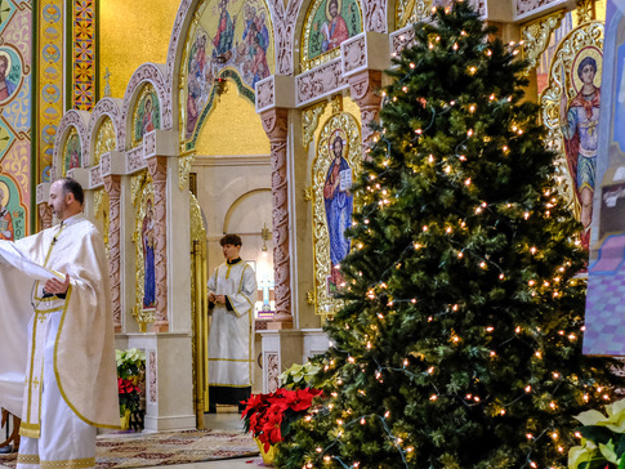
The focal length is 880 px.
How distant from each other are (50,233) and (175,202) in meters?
3.33

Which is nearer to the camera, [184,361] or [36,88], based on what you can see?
[184,361]

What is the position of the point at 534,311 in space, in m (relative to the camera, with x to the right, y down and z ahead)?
(0.88, 0.30, 3.58)

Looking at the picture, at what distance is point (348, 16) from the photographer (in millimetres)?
7062

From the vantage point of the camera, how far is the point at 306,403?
5633 millimetres

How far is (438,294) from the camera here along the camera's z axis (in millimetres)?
3713

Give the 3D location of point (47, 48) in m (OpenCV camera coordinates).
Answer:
(-3.90, -2.74, 12.63)

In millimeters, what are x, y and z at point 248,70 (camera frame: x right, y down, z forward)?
(-620, -1582, 8415)

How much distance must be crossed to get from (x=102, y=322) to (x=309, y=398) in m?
1.51

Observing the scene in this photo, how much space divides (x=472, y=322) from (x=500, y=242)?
34cm

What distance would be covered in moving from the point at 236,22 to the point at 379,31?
241 centimetres

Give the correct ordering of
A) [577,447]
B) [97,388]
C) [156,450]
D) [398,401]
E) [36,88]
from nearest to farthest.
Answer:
1. [577,447]
2. [398,401]
3. [97,388]
4. [156,450]
5. [36,88]

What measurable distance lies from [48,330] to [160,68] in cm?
467

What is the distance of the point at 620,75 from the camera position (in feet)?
11.7

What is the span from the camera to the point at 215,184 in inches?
522

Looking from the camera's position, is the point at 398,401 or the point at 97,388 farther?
the point at 97,388

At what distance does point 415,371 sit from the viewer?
3.69m

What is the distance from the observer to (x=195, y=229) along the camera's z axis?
31.9 ft

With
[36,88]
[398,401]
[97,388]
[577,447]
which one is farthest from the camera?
[36,88]

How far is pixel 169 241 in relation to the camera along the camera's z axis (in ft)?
30.7

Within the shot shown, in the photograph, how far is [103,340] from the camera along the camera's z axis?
5922mm

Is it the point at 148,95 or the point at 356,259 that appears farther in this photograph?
the point at 148,95

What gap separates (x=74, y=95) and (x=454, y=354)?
10170mm
